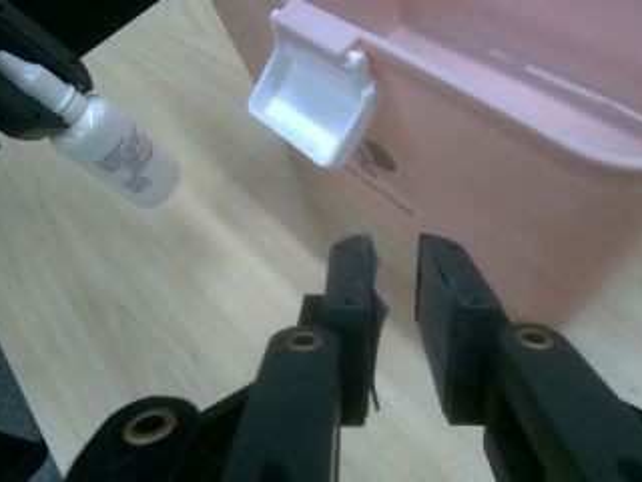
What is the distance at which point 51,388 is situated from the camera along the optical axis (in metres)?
0.25

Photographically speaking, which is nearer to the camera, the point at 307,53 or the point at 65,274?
the point at 307,53

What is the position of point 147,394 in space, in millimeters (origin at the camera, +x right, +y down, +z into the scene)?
(-89, 80, 233)

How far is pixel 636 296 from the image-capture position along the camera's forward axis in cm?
19.2

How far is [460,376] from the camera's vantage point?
0.07 metres

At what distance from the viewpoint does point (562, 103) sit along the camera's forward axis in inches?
9.80

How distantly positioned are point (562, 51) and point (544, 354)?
0.25 meters

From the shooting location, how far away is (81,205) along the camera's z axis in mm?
309

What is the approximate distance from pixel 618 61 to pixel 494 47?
0.256 feet

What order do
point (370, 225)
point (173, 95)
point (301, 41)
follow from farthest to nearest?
point (173, 95) → point (370, 225) → point (301, 41)

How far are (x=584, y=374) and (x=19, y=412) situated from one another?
3.883 ft

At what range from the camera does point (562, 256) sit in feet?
0.41

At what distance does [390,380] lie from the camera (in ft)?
0.67

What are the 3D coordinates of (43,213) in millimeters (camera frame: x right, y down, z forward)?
(-191, -19, 314)

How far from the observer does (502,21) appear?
27.1 cm

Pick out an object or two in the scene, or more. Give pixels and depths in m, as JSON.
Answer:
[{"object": "white latch", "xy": [317, 97], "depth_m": 0.146}, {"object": "small white plastic dropper bottle", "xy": [113, 149], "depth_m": 0.199}]

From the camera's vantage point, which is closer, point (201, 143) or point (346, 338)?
point (346, 338)

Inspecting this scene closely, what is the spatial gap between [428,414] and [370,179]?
4.41 inches
